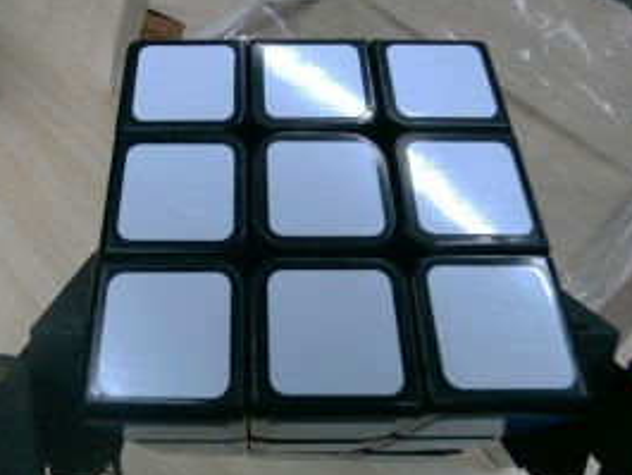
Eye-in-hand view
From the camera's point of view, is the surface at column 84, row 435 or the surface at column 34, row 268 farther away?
the surface at column 34, row 268
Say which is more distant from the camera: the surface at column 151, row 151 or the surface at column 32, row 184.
the surface at column 32, row 184
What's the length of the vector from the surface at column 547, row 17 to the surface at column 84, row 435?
430 millimetres
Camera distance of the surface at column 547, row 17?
400 millimetres
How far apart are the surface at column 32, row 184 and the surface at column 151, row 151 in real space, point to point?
180 millimetres
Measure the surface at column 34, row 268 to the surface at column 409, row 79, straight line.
177 millimetres
